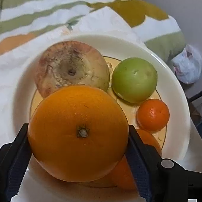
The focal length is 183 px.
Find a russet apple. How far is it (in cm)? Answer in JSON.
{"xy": [71, 69], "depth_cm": 16.0}
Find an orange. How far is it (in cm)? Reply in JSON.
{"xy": [79, 134], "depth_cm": 8.2}
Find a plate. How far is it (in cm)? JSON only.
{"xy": [175, 89], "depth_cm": 20.3}
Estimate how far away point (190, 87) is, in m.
0.718
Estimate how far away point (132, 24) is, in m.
0.440
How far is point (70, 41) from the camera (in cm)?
16.9
